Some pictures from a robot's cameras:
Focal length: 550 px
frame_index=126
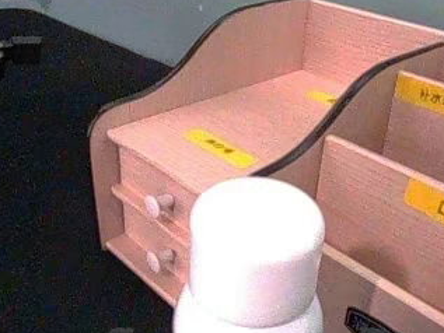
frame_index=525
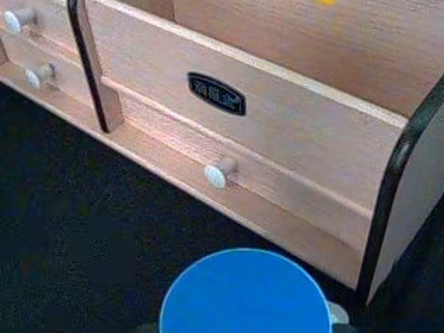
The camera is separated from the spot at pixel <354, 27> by 23.6 centimeters.
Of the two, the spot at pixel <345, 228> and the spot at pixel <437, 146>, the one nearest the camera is the spot at pixel <437, 146>.
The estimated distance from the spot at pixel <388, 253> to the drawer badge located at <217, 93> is 9.5 centimeters.
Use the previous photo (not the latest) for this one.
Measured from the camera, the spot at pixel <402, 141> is 31.0 centimeters away.
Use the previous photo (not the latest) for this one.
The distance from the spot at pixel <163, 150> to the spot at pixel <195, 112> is 5.1 centimeters.
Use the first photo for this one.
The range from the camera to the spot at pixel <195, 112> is 34.2 centimeters.
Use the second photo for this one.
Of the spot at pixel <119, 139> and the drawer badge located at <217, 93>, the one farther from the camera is the spot at pixel <119, 139>.
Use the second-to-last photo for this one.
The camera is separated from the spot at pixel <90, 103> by 56.1 centimeters.
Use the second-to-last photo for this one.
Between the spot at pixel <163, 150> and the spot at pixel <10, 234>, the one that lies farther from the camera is the spot at pixel <10, 234>.
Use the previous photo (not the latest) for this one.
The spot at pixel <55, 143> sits 48.1 centimeters from the camera.
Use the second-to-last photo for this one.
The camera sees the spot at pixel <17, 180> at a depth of 42.5 centimeters.
